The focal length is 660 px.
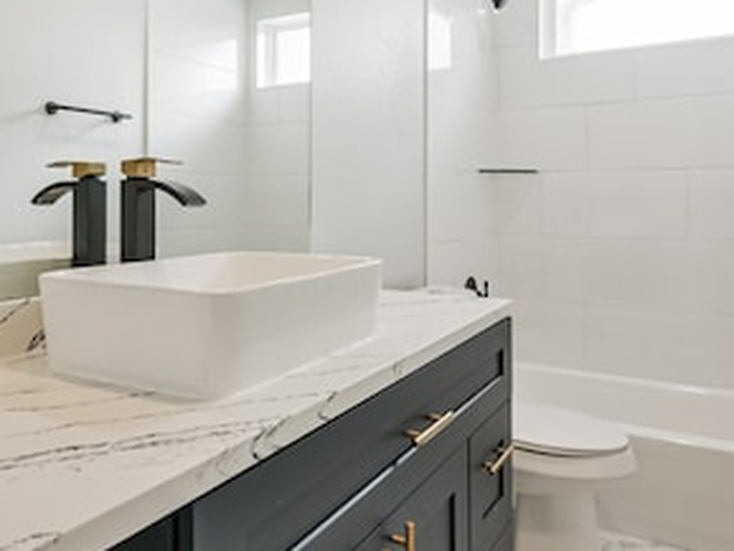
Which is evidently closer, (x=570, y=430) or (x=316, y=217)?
(x=316, y=217)

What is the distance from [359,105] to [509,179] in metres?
1.26

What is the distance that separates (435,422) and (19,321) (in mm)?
703

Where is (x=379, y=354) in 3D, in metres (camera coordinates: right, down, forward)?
(0.02, 0.12, 1.08)

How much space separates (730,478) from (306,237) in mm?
1534

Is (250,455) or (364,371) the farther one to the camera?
(364,371)

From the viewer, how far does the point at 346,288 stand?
1.10m

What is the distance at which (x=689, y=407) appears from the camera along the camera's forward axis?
108 inches

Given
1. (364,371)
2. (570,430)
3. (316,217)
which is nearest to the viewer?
(364,371)

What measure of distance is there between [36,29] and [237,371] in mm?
727

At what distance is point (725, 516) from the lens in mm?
2229

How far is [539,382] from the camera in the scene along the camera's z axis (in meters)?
2.95

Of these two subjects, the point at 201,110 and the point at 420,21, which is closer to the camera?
the point at 201,110

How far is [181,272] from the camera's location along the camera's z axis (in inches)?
51.0

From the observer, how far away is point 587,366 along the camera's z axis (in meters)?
2.97

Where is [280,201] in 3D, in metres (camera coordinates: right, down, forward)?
(-0.23, -0.20, 1.68)

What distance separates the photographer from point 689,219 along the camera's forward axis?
271 centimetres

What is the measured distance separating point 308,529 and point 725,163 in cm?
242

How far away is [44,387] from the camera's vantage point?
92 centimetres

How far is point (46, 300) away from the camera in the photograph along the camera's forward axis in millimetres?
953

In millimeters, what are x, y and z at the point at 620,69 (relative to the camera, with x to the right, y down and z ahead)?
(1057, -872, 2743)

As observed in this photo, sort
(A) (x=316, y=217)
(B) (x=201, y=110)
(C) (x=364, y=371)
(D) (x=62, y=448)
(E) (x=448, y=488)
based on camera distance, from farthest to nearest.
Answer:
1. (A) (x=316, y=217)
2. (B) (x=201, y=110)
3. (E) (x=448, y=488)
4. (C) (x=364, y=371)
5. (D) (x=62, y=448)

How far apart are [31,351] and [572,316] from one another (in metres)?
2.37
